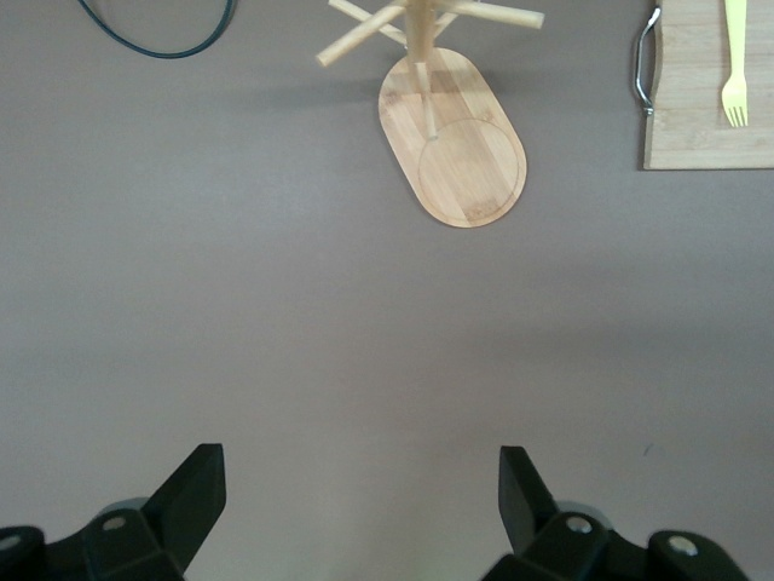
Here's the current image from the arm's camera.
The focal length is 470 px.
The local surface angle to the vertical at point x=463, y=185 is 90 deg.
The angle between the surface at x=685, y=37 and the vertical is 89 deg.
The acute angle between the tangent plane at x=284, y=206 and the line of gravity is 90 deg.
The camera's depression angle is 81 deg.
